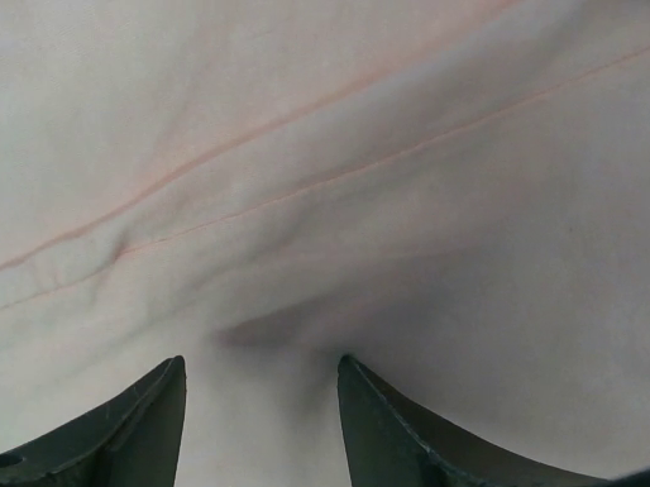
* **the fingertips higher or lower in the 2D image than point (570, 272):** lower
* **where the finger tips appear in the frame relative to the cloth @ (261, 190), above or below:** below
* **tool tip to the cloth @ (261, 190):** 5.3 centimetres
